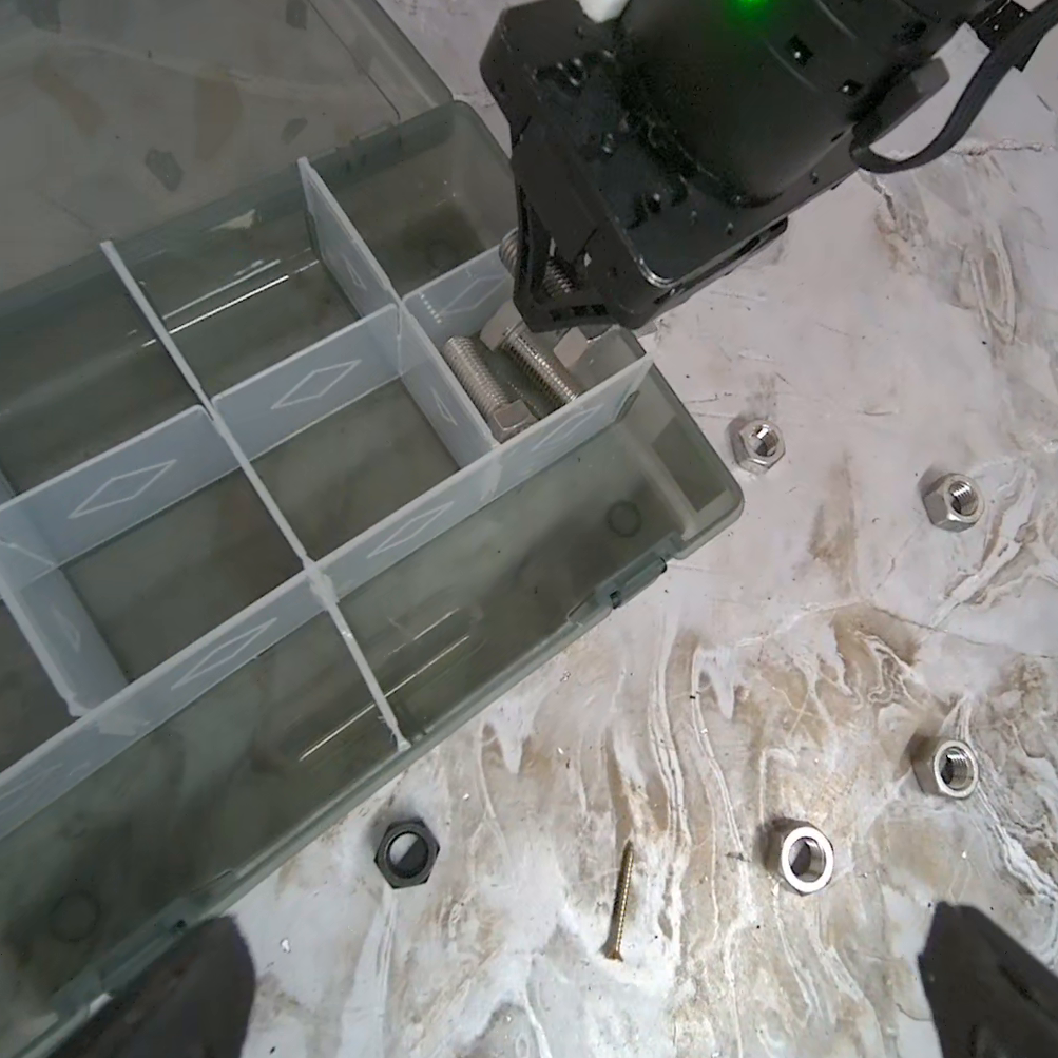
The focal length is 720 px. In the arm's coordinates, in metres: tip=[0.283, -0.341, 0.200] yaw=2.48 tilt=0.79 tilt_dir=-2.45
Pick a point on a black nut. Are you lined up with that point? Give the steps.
Black nut: pixel (406, 853)
Spot straight below the gripper: (478, 851)
Error right in the image ≈ -0.027 m
Error up in the image ≈ 0.001 m
Image right, in the arm's axes = (cos(yaw), sin(yaw)) = (cos(2.48), sin(2.48)) = (-0.789, 0.614)
Image up, in the arm's axes = (-sin(yaw), cos(yaw)) = (-0.614, -0.789)
Move = error right × image right + error up × image up = -0.027 × (-0.789, 0.614) + 0.001 × (-0.614, -0.789) = (0.021, -0.017) m
New position = tip + move = (0.283, -0.341) + (0.021, -0.017) = (0.304, -0.358) m
Distance to move = √(0.021² + (-0.017)²) = 0.027 m
Lined up (within 0.02 m)? 0.027 ≥ 0.02, so no
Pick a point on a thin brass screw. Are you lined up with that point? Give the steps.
Thin brass screw: pixel (622, 903)
Spot straight below the gripper: (478, 851)
Error right in the image ≈ 0.056 m
Error up in the image ≈ -0.018 m
Image right, in the arm's axes = (cos(yaw), sin(yaw)) = (cos(2.48), sin(2.48)) = (-0.789, 0.614)
Image up, in the arm's axes = (-sin(yaw), cos(yaw)) = (-0.614, -0.789)
Move = error right × image right + error up × image up = 0.056 × (-0.789, 0.614) + (-0.018) × (-0.614, -0.789) = (-0.033, 0.049) m
New position = tip + move = (0.283, -0.341) + (-0.033, 0.049) = (0.250, -0.292) m
Distance to move = √((-0.033)² + 0.049²) = 0.059 m
Lined up (within 0.02 m)? 0.059 ≥ 0.02, so no
